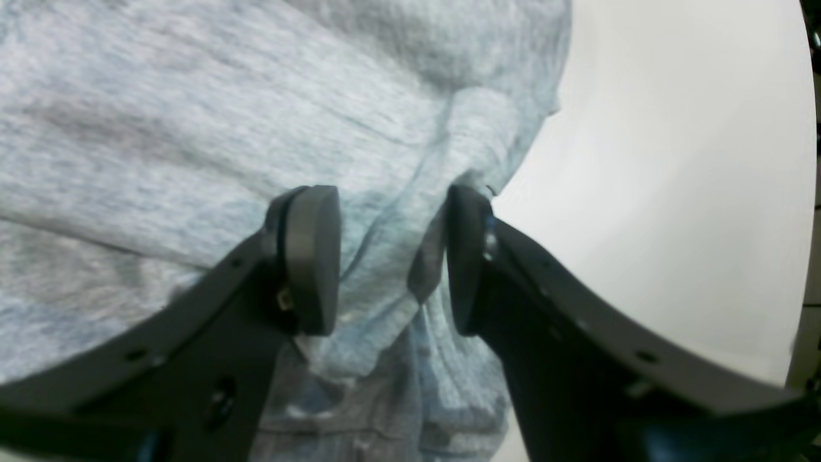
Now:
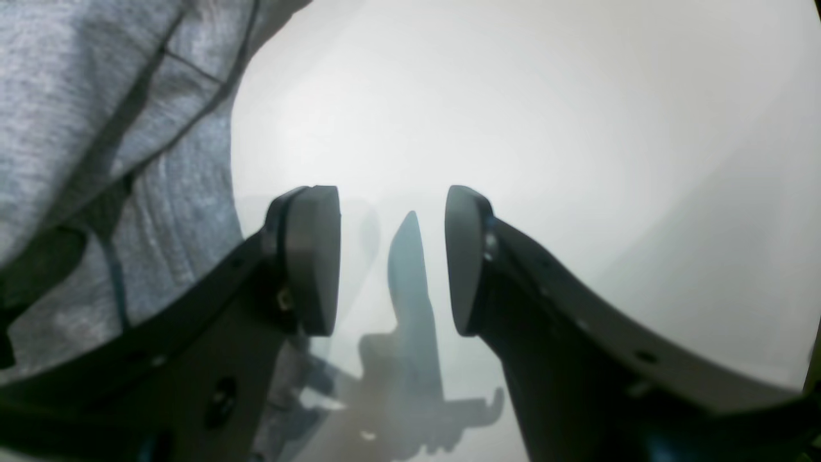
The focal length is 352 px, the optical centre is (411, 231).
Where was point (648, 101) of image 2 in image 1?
[623, 103]
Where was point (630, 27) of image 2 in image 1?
[606, 35]
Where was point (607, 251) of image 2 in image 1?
[588, 245]
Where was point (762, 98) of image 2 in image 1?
[732, 100]
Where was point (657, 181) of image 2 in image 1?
[634, 178]
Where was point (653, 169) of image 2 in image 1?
[630, 167]
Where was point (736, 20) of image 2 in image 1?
[705, 27]
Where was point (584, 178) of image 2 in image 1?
[565, 176]
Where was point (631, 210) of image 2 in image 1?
[610, 206]
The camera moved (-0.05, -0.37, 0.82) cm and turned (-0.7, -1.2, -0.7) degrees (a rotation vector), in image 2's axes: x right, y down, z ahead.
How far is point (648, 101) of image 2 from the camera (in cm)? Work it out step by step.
Match in image 1: (623, 103)
Lens distortion: small
Without the rotation = (623, 103) rotated by (0.7, 1.2, 0.7) degrees = (636, 99)
Parallax in x = 636 − 648 = -12 px
Pixels from centre = 636 − 411 = 225 px
Depth = (focal length × move right − pixels from centre × move ahead) / parallax = (352 × (-0.05) − 225 × 0.82) / (-12) = (-17.6 − 184.5) / (-12) = -202.1 / (-12) = 16.8 cm
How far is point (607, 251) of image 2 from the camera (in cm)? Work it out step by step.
Match in image 1: (588, 245)
Lens distortion: small
Without the rotation = (588, 245) rotated by (0.7, 1.2, 0.7) degrees = (597, 243)
Parallax in x = 597 − 607 = -10 px
Pixels from centre = 597 − 411 = 186 px
Depth = (focal length × move right − pixels from centre × move ahead) / parallax = (352 × (-0.05) − 186 × 0.82) / (-10) = (-17.6 − 152.52) / (-10) = -170.12 / (-10) = 17.0 cm
